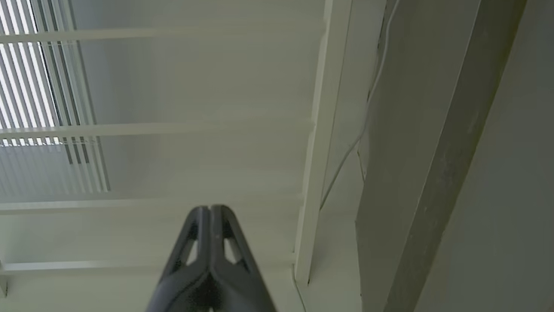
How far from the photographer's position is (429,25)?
2.473 feet

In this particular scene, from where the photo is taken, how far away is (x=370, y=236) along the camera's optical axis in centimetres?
99.7

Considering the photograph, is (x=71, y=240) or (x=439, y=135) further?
(x=71, y=240)

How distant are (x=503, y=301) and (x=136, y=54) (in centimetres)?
84.7

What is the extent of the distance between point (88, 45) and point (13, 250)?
624mm

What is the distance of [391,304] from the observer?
0.916m

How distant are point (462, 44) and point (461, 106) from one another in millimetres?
101

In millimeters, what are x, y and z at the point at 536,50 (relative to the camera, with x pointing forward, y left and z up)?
(621, -369, 150)

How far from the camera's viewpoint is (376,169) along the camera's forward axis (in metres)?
0.974

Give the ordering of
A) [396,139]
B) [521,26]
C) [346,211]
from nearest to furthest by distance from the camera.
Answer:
[521,26] → [396,139] → [346,211]

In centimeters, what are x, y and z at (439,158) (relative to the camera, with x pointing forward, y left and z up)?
(74.0, -28.7, -0.7)

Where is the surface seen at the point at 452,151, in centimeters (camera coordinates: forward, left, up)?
(73.7, -30.7, 0.5)

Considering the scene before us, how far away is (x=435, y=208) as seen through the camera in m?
0.792

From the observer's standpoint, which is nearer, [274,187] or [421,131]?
[421,131]

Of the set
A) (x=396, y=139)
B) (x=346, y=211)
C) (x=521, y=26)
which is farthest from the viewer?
(x=346, y=211)

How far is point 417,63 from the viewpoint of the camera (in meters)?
0.791

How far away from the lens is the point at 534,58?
62.5 cm

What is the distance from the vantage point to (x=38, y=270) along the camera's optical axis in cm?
90.2

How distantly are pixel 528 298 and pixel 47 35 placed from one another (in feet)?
3.052

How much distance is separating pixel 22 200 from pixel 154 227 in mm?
377

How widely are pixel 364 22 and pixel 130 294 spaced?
910 millimetres

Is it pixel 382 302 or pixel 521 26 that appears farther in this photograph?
pixel 382 302

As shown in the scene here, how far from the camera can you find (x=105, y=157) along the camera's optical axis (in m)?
0.954
